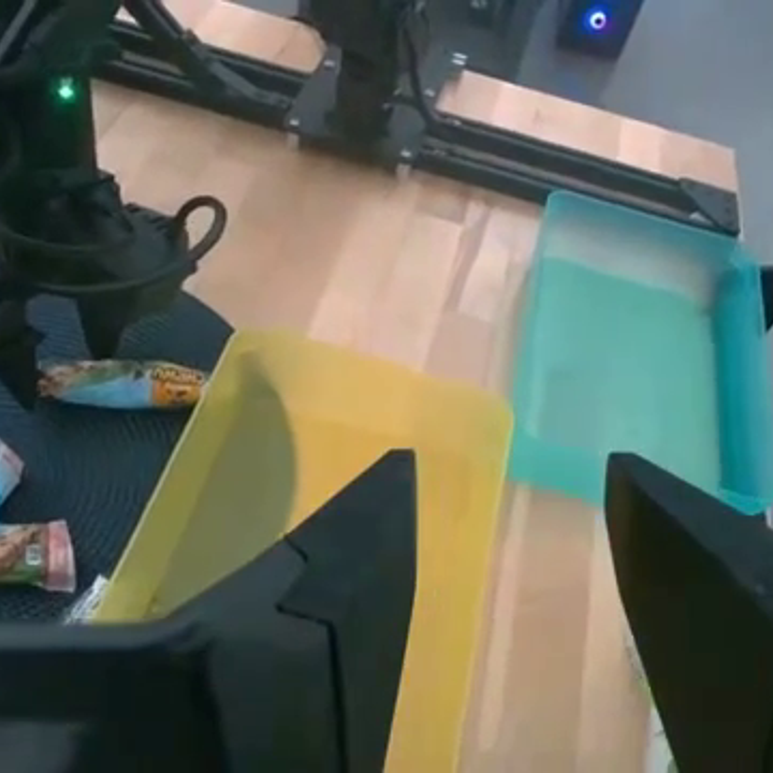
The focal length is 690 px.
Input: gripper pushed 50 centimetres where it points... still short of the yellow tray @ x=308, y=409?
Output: No.
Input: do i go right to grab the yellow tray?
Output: No.
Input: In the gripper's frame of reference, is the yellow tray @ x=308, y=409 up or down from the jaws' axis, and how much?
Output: Down: 13.1 centimetres.
